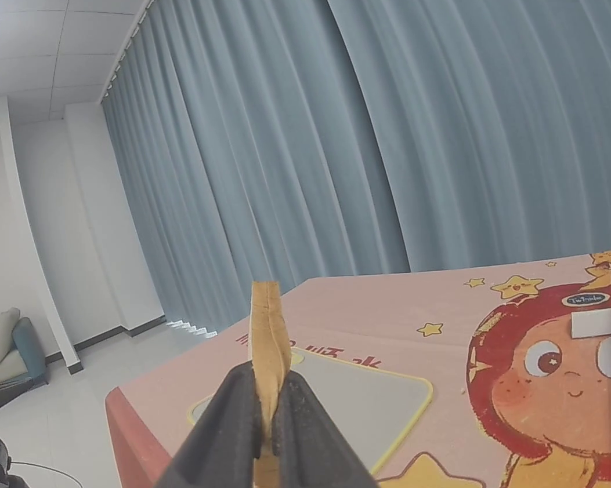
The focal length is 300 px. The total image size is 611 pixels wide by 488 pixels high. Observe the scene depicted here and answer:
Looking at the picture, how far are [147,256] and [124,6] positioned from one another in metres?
2.56

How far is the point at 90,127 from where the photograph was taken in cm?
288.2

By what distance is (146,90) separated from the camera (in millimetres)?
2145

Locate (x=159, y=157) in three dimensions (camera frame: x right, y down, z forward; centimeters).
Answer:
(-123.1, -72.6, 229.4)

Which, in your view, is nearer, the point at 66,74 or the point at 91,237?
the point at 66,74

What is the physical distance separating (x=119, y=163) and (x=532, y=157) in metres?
3.69

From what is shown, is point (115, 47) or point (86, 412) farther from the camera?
point (115, 47)

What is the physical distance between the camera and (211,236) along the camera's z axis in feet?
6.90

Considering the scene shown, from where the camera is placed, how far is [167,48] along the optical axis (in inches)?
70.77

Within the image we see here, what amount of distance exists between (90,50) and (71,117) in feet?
3.67

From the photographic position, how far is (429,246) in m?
1.11

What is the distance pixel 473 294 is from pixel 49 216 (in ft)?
12.99

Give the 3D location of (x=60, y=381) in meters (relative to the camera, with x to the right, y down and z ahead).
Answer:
(-2.263, 1.373, 2.183)

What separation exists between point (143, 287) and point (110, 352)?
32.69 inches

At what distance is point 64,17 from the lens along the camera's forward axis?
147.4 centimetres

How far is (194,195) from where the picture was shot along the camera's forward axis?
2099 mm

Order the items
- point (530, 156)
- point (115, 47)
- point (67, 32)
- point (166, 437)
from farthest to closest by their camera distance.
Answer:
point (115, 47)
point (67, 32)
point (530, 156)
point (166, 437)

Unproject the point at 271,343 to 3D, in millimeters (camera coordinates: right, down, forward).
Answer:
(-11, 33, 98)

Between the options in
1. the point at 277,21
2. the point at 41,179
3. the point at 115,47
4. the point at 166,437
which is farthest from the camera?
the point at 41,179

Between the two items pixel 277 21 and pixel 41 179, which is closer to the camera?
pixel 277 21

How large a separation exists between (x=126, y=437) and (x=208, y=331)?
249.8cm

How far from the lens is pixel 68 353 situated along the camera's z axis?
2323 millimetres

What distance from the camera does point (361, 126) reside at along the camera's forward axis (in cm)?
111.5
